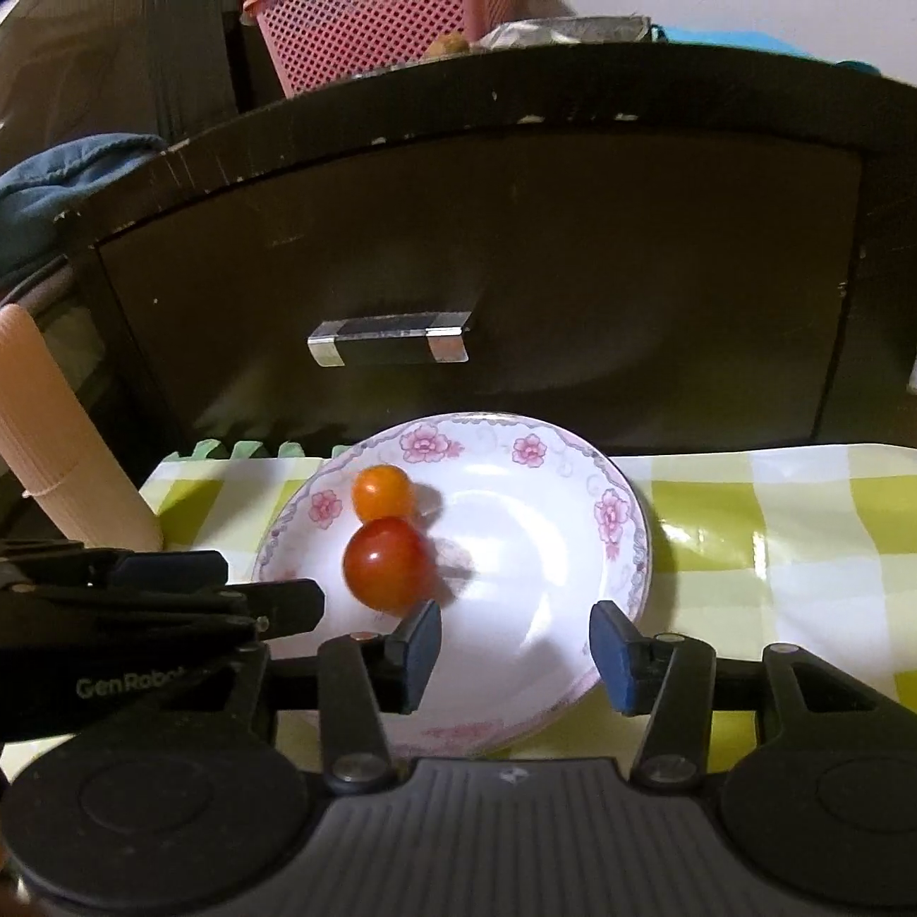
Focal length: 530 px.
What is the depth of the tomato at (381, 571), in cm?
25.3
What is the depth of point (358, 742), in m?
0.06
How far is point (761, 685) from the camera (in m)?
0.08
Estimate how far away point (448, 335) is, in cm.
24.7
